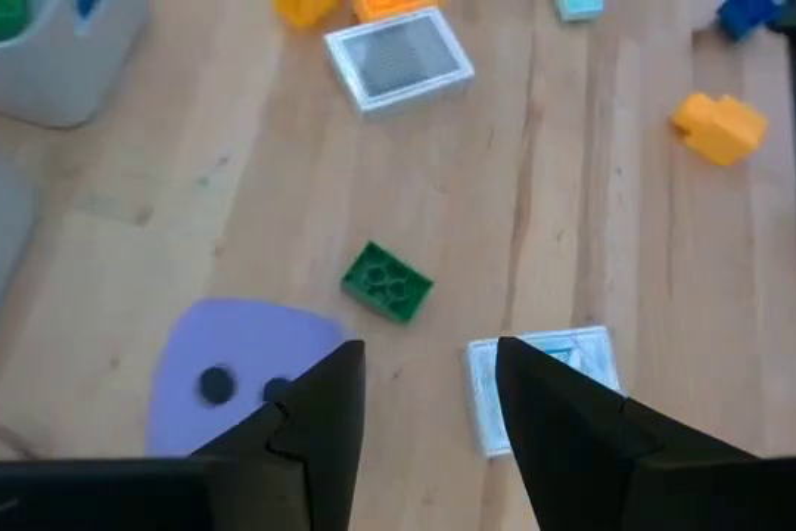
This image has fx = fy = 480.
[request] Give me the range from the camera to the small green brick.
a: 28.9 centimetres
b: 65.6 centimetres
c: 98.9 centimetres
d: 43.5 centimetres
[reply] a
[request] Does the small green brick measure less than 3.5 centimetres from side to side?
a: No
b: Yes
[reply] a
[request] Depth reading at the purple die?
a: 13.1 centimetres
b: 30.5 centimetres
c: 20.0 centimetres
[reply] c
